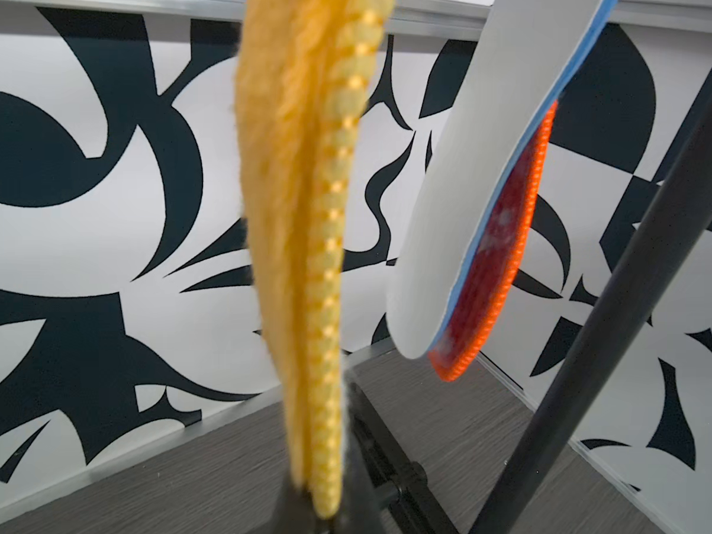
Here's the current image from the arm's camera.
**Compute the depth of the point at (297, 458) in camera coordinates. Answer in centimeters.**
around 7.5 cm

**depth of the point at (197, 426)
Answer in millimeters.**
around 460 mm

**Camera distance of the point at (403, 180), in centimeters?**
around 49.4 cm

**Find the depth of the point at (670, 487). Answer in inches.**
around 20.3 in

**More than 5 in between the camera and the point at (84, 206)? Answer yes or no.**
yes

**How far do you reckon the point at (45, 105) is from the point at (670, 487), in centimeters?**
around 71.5 cm

